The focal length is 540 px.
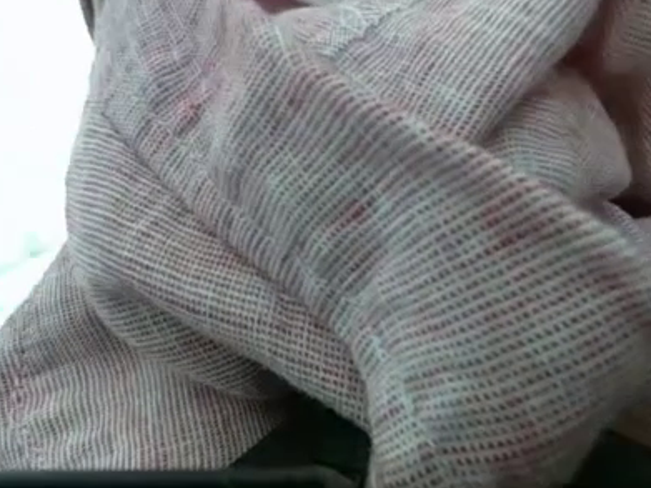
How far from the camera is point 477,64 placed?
79 millimetres

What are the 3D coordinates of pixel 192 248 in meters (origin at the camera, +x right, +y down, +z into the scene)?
(-0.021, 0.001, 0.085)

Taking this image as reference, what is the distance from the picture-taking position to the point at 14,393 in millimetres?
98

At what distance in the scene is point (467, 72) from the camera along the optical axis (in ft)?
0.259

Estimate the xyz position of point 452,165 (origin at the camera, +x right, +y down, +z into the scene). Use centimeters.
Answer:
(1.6, -1.0, 6.7)

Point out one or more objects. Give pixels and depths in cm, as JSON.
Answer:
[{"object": "folds", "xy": [483, 398], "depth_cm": 5.8}]

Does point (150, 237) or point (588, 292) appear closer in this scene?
point (588, 292)

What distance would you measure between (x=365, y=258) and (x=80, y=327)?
5.9cm

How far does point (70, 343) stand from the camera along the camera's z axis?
10.0 centimetres

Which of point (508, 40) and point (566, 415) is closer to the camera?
point (566, 415)

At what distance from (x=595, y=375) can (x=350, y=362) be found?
0.100 feet

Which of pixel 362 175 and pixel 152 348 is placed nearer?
pixel 362 175

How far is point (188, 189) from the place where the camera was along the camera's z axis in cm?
8.7

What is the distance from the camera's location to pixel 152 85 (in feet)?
0.304

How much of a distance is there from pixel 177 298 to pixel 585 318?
0.057 metres

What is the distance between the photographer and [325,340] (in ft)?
0.244

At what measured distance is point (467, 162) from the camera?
0.218ft

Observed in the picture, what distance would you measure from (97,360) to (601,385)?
8.3cm
